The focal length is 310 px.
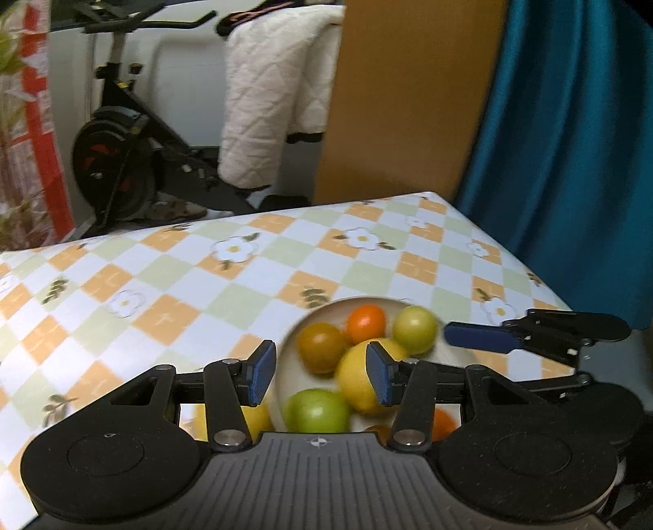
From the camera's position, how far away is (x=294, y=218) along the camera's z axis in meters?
0.455

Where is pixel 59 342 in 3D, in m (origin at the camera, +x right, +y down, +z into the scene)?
(-0.274, 0.071, 0.230)

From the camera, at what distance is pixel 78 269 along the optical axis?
0.311 metres

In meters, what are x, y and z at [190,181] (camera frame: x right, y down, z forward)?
(-0.456, -0.334, 0.985)

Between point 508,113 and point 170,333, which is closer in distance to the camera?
point 170,333

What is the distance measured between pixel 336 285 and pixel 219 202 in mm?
825

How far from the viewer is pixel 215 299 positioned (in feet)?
1.031

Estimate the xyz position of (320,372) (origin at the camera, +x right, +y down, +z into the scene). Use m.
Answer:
(0.002, 0.081, 0.247)

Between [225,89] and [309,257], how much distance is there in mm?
1038

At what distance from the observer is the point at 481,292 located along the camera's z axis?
37.3 centimetres

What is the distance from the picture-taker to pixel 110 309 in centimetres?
27.8

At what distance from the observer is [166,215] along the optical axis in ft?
3.920

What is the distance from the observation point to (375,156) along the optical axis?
59.6cm

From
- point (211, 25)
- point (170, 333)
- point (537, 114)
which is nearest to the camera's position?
point (170, 333)

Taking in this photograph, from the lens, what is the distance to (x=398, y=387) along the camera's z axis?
0.342 ft

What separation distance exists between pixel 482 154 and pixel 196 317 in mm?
604

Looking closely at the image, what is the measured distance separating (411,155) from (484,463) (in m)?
0.633

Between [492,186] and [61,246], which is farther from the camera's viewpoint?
[492,186]

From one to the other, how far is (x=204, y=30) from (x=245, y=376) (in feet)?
4.297

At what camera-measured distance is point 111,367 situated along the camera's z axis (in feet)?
0.749

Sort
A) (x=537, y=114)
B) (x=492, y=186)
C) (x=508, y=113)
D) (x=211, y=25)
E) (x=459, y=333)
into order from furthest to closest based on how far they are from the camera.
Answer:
(x=211, y=25) > (x=492, y=186) > (x=508, y=113) > (x=537, y=114) > (x=459, y=333)

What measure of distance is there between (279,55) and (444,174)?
1.517ft

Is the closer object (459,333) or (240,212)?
(459,333)
